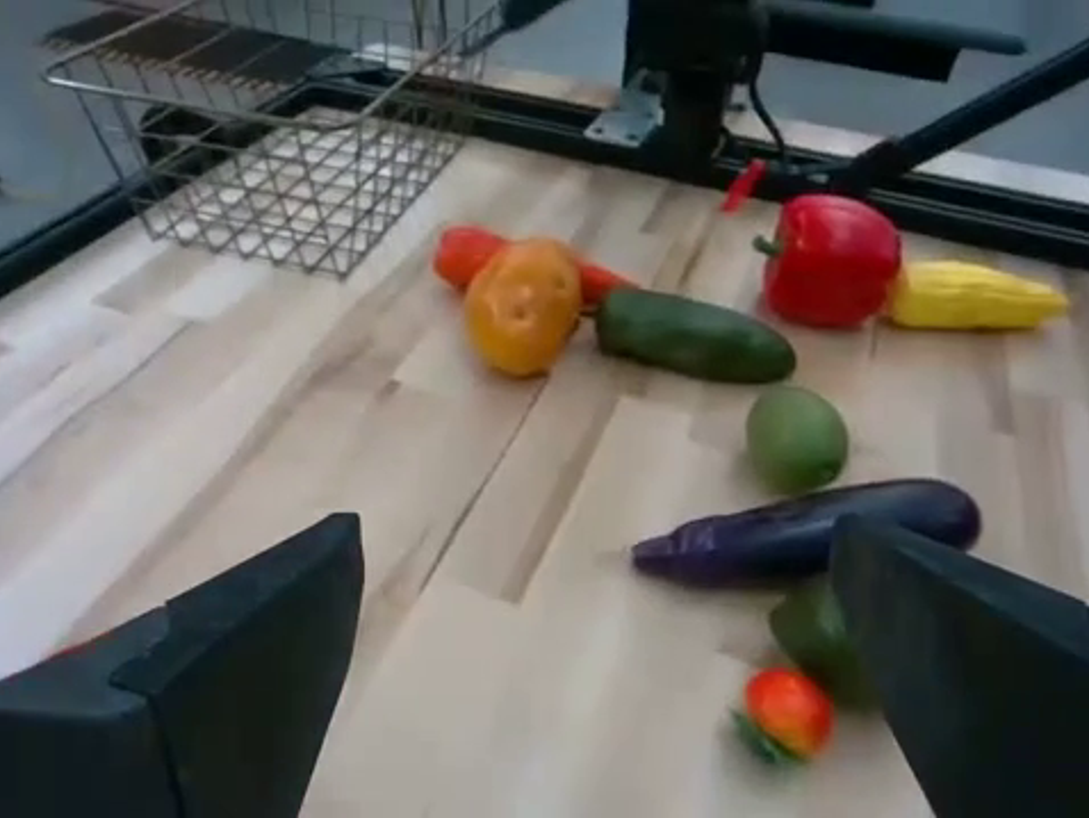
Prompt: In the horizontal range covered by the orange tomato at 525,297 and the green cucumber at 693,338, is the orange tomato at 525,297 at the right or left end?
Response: left

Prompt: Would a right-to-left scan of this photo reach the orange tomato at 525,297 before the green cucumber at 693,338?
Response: no

